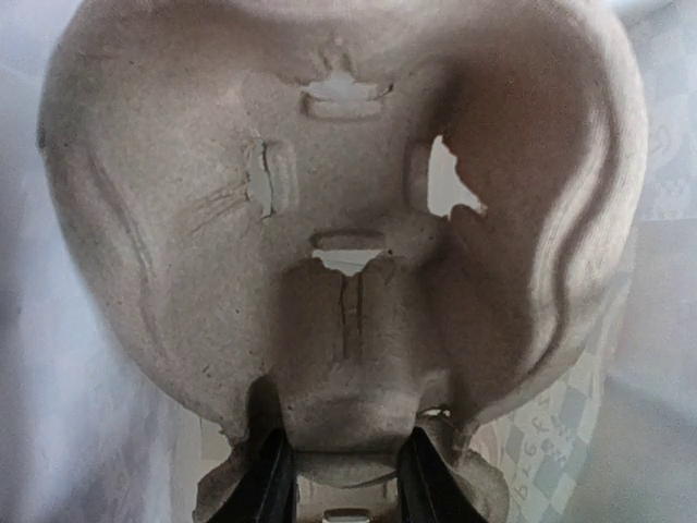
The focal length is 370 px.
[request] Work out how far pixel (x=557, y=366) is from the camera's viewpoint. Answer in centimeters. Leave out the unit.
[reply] 7.1
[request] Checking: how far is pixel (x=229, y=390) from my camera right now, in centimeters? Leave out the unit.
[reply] 8.3
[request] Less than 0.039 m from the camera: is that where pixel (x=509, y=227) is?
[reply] no
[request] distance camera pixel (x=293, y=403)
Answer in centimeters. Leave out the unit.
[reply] 8.0
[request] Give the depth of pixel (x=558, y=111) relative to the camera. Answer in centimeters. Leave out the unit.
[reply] 6.0
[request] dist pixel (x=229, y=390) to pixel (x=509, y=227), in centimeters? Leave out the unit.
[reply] 7.4
